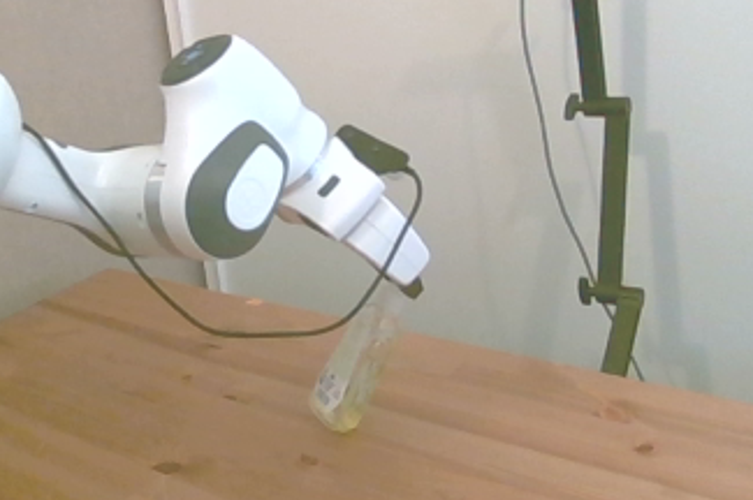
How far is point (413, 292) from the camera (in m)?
0.899
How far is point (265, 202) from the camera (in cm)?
70.9
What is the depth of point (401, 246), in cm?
76.4
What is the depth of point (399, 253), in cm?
76.4
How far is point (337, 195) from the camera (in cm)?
75.8
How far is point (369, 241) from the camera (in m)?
0.756
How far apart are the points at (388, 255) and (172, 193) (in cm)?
19.2
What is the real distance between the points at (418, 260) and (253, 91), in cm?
20.1
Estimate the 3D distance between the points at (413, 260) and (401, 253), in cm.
1.4
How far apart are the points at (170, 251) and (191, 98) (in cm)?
12.5
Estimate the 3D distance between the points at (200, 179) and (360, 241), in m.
0.155
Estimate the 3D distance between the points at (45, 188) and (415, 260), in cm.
31.0
